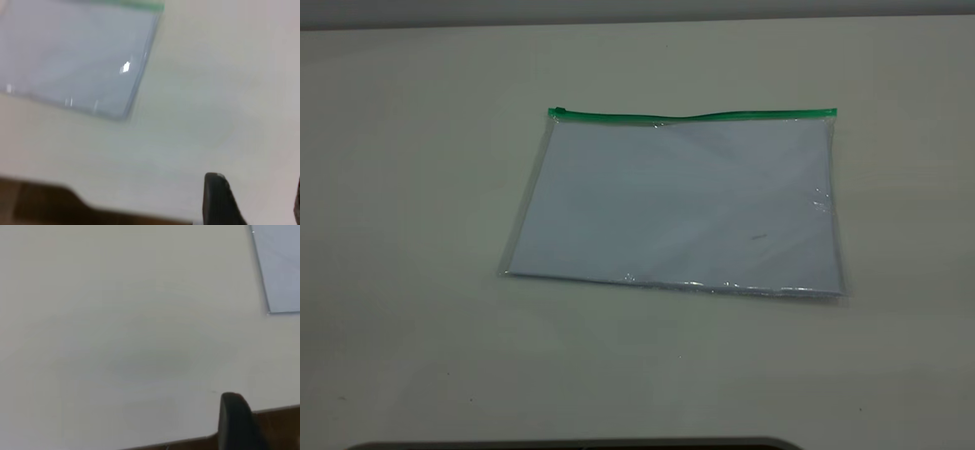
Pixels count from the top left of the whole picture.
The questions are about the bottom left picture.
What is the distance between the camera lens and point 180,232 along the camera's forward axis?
0.61 meters

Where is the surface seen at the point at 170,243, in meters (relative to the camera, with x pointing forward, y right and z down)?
(0.596, 0.037, -0.176)

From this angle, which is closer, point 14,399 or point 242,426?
point 242,426

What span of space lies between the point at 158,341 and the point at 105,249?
21.4 cm

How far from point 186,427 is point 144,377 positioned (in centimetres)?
9.7

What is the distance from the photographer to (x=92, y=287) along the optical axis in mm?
562

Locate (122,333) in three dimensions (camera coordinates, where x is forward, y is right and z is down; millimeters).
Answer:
(520, -45, -6)

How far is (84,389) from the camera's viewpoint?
19.09 inches

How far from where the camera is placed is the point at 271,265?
55.8cm

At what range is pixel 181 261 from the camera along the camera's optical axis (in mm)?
576

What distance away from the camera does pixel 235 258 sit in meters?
0.57

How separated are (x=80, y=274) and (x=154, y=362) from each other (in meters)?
0.21

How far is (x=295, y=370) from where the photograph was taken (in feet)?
1.57

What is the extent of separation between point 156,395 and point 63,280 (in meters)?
0.27

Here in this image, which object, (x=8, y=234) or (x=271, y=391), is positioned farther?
(x=8, y=234)

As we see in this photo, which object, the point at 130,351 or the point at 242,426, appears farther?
the point at 130,351

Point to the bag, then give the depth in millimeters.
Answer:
[293, 265], 554 millimeters

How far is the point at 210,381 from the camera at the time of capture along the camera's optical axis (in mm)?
479
